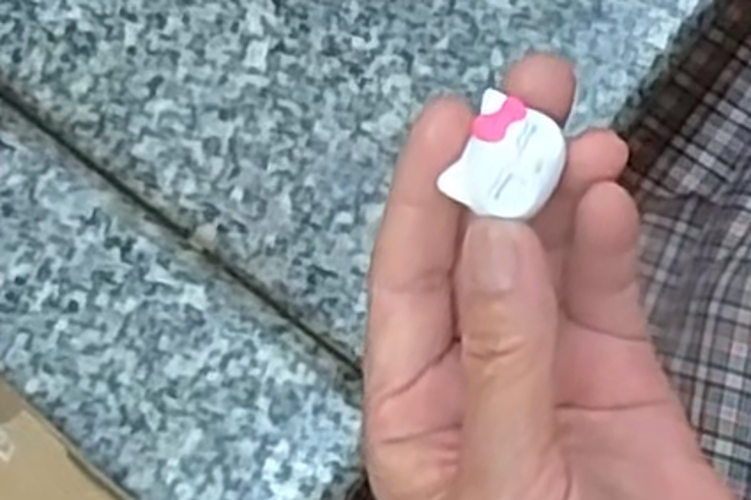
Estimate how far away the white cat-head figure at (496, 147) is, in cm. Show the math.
Edge pixels: (536, 109), (476, 218)
True size ≈ 2.6 cm
Size in the image = √((536 − 476)² + (218 − 109)²) = 124 px
Focal length ≈ 1150 px
Depth = focal length × true size / size in the image = 1150 × 2.6 / 124 = 24.1 cm
